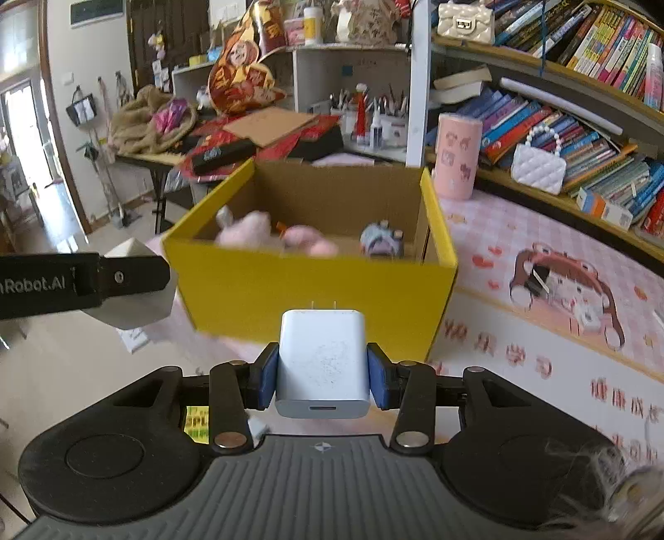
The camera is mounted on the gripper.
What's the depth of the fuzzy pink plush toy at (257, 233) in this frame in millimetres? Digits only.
303
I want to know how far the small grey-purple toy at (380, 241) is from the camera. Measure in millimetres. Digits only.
380
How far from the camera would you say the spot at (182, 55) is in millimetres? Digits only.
1360
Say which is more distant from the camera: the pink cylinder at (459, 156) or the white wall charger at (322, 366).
pink cylinder
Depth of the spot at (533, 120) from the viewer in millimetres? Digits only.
515
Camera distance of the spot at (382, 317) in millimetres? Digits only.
244
